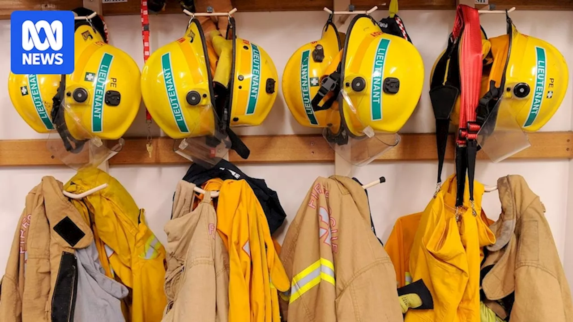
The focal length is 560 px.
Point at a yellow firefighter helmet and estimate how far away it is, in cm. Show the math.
Pixel: (378, 78)
Endpoints: (371, 17), (384, 132)
Size in pixels = √((384 - 371)² + (132 - 17)²) = 116 px
True size ≈ 28.8 cm
Depth = focal length · true size / size in pixels = 560 · 28.8 / 116 = 139.0 cm
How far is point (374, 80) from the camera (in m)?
1.376
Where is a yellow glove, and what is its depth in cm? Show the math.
Pixel: (223, 57)
Endpoints: (218, 30), (225, 86)
Size in pixels = √((225 - 218)² + (86 - 30)²) = 56 px
True size ≈ 14.7 cm
Depth = focal length · true size / size in pixels = 560 · 14.7 / 56 = 147.0 cm
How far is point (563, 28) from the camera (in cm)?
165.5
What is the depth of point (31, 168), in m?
1.683
